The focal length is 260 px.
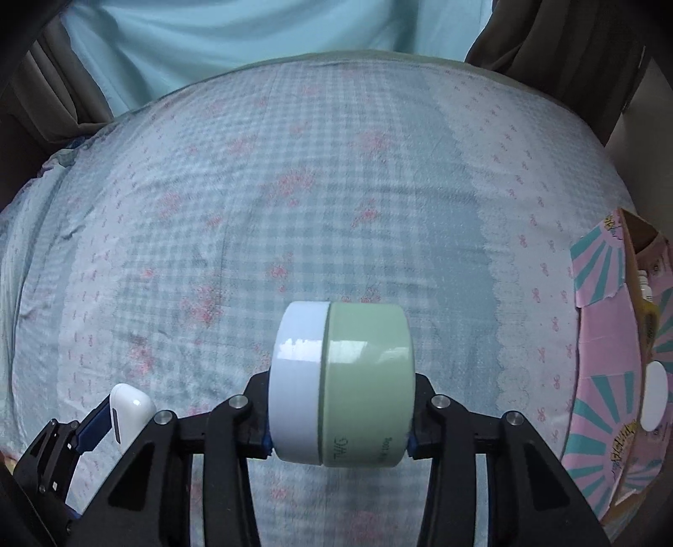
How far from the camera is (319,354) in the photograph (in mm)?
65

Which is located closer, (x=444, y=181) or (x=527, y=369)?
(x=527, y=369)

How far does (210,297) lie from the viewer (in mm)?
226

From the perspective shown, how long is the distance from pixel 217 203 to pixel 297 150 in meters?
0.112

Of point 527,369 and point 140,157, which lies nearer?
point 527,369

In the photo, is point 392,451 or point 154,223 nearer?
point 392,451

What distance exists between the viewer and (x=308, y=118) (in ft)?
0.960

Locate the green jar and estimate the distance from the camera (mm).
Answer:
(366, 383), 63 mm

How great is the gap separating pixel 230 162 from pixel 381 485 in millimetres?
383

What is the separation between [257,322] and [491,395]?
0.218m

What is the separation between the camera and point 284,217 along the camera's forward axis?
24.6 centimetres

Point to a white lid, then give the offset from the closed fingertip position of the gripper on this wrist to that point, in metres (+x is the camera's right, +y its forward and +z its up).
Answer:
(298, 393), offset (-0.011, -0.068, 0.010)

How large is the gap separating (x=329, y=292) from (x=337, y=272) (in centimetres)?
2.0

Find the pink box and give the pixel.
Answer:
(618, 442)

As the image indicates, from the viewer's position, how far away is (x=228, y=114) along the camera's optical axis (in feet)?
1.040

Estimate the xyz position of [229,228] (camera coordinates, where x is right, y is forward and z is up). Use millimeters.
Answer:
(-111, 247, 62)

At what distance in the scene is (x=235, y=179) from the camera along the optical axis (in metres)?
0.267

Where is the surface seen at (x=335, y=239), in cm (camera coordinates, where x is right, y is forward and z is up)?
(-0.1, 23.6, 4.5)

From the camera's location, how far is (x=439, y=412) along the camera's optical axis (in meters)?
0.066

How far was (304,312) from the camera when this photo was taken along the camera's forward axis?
0.250 ft
